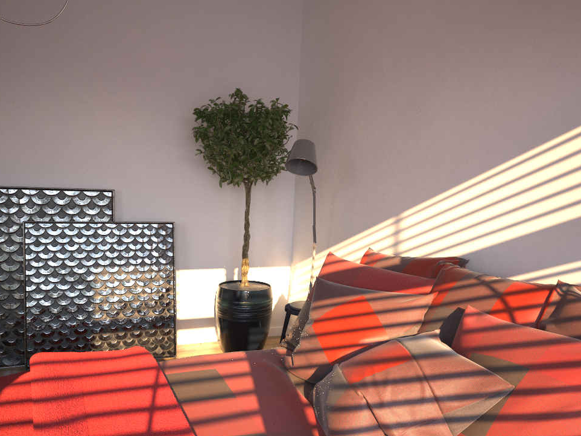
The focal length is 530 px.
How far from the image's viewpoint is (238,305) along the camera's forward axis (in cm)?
392

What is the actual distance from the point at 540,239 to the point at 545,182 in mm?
250

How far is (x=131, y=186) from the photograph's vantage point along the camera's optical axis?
406cm

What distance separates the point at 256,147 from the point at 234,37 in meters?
1.04

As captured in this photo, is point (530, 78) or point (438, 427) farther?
point (530, 78)

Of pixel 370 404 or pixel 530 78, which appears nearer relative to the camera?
pixel 370 404

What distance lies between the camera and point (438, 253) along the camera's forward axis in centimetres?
294

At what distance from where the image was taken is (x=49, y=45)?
3.76 meters

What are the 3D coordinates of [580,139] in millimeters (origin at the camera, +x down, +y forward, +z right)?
(-318, 2174, 1176)

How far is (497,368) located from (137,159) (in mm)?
3130

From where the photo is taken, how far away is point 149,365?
2.05m

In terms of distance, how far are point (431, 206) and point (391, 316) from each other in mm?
924

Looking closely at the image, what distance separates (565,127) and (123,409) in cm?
204

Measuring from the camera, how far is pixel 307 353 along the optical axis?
232 cm

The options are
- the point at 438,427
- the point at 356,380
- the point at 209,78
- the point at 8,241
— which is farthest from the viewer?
the point at 209,78

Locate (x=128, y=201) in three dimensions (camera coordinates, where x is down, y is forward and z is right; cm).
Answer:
(-12, 406, -123)

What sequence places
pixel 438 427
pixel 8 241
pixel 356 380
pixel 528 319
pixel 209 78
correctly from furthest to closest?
pixel 209 78 → pixel 8 241 → pixel 528 319 → pixel 356 380 → pixel 438 427

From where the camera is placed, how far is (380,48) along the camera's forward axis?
11.4 ft

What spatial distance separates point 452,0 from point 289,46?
1.85 meters

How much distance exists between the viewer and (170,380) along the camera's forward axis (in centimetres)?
211

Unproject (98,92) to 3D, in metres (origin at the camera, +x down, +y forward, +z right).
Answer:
(-0.90, 3.92, -1.38)

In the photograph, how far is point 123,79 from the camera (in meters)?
3.98

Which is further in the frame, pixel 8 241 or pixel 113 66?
pixel 113 66
